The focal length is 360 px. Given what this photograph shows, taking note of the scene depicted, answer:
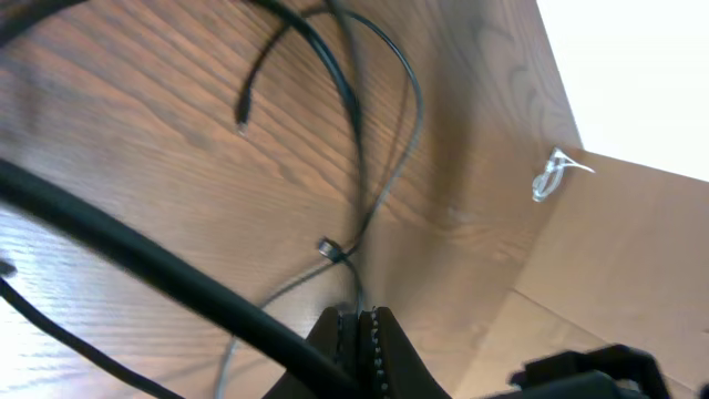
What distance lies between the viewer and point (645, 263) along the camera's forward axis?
2.640 ft

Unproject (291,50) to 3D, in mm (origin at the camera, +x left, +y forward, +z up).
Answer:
(49, 271, 113)

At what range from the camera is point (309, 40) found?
27.7 cm

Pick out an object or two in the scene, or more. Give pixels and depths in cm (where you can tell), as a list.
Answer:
- white cable (551, 175)
- small connector (329, 249): 38.9 cm

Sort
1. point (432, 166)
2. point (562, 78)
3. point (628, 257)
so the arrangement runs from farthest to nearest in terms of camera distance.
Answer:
1. point (628, 257)
2. point (562, 78)
3. point (432, 166)

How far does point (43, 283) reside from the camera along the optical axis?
0.219m

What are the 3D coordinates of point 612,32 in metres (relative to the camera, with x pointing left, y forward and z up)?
(-0.343, 0.479, 0.225)

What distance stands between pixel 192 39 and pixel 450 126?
323 millimetres

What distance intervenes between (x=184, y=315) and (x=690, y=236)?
3.220 feet

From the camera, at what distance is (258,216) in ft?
1.013

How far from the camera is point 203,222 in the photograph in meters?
0.275

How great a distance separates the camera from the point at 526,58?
524 millimetres

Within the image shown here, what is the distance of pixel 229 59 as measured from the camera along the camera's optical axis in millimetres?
242

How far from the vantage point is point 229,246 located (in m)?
0.301

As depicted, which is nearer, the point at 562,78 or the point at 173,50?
the point at 173,50

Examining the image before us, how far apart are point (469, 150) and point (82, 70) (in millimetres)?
446

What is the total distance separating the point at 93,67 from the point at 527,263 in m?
1.001

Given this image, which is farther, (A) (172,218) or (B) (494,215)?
(B) (494,215)
